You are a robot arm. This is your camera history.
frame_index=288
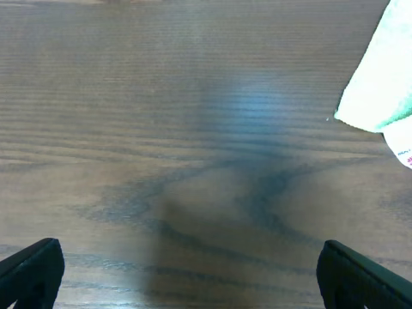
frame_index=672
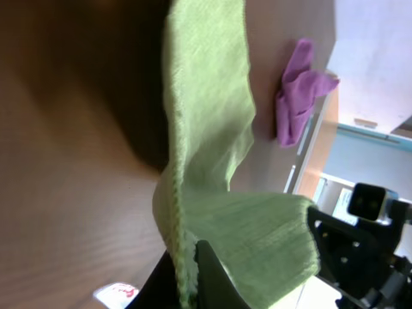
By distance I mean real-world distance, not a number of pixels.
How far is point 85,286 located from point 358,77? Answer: 131.1 centimetres
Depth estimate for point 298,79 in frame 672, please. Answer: 49.8 centimetres
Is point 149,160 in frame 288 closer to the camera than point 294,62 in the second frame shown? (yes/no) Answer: yes
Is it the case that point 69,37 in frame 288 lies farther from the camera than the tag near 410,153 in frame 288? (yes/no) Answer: yes
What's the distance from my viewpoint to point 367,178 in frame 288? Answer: 21.1 centimetres
